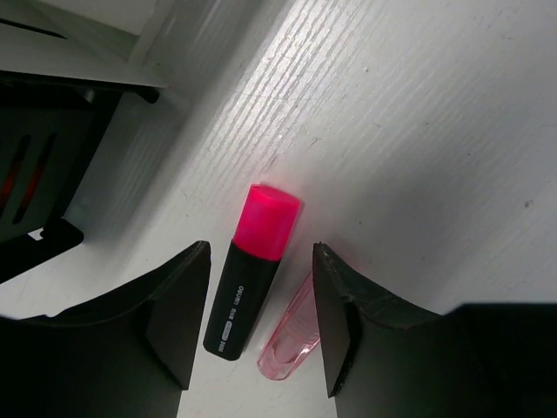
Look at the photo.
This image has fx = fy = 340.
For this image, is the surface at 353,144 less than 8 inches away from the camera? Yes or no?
yes
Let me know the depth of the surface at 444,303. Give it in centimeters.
Somewhere near 17.4 centimeters.
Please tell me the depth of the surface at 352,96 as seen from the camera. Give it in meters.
Somewhere near 0.156 meters.
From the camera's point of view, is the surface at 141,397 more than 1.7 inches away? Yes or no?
yes
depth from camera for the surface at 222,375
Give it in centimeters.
Its depth is about 21.6 centimeters.
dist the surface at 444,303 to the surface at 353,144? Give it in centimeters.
Approximately 9.4 centimeters.
